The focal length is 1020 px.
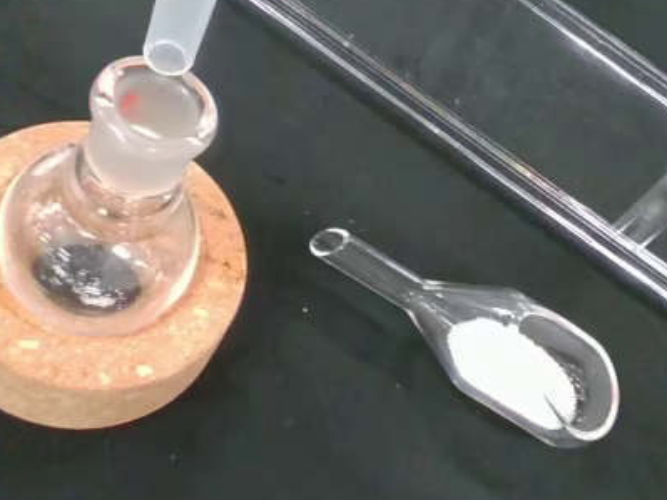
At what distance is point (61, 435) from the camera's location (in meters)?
0.272

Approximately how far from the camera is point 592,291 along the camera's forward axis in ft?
1.179

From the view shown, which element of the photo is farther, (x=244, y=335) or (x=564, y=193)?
(x=564, y=193)

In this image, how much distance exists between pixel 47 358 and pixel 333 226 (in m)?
0.113

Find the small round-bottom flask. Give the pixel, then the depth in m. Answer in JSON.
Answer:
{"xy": [101, 229], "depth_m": 0.248}

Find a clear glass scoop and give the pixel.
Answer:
(514,360)

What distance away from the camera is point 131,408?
0.884 feet

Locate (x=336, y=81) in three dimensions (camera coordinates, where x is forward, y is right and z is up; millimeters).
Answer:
(365, 1, 61)

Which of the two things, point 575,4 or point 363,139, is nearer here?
point 363,139

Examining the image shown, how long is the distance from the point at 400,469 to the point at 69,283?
0.111 metres

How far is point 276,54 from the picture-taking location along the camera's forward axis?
361mm

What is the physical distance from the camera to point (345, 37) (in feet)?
1.228

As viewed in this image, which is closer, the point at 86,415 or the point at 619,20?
the point at 86,415

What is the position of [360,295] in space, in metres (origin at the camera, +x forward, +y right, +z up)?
(0.325, 0.009, -0.014)

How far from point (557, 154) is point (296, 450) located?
0.161 meters

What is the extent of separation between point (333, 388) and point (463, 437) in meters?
0.043

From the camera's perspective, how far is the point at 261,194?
33.0 centimetres

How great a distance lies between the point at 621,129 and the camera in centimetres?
40.1

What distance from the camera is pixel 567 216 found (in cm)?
37.0
